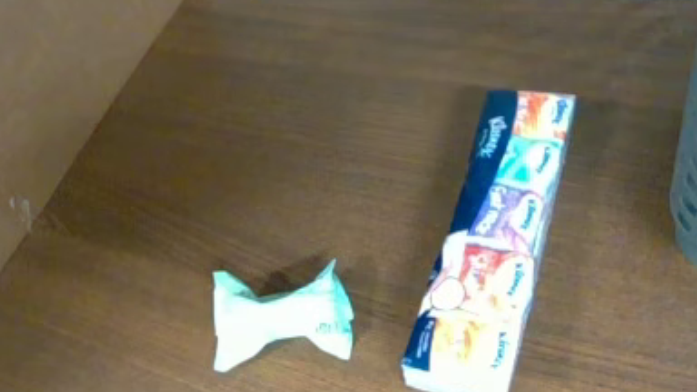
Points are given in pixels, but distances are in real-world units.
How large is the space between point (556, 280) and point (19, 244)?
1.804ft

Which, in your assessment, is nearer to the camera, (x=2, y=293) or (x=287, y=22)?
(x=2, y=293)

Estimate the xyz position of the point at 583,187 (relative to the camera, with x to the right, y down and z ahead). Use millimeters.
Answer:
(202, -6, 527)

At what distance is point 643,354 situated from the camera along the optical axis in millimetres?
437

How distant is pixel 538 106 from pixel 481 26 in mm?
190

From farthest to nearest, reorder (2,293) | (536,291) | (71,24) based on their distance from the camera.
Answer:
1. (71,24)
2. (2,293)
3. (536,291)

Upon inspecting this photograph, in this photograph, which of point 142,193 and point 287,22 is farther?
point 287,22

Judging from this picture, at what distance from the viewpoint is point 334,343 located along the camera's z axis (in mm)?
472

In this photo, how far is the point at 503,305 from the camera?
0.418 meters

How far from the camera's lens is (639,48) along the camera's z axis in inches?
23.76

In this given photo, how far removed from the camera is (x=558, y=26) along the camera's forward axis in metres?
0.642

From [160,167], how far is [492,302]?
39.7cm

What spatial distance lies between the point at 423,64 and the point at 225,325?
1.151 ft

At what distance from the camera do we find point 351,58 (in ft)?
2.228

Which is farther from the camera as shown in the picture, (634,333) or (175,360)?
(175,360)

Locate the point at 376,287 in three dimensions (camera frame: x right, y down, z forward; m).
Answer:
(0.023, 0.080, 0.509)

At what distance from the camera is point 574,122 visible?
56.8cm

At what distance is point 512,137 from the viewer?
497 mm

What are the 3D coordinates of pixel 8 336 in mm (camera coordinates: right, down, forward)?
(-342, 141, 557)

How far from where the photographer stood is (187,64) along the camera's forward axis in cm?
73.5

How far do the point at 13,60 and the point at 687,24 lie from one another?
0.668 metres

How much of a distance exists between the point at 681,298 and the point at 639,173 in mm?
118

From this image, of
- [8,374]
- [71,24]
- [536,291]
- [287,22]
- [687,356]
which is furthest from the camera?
[287,22]
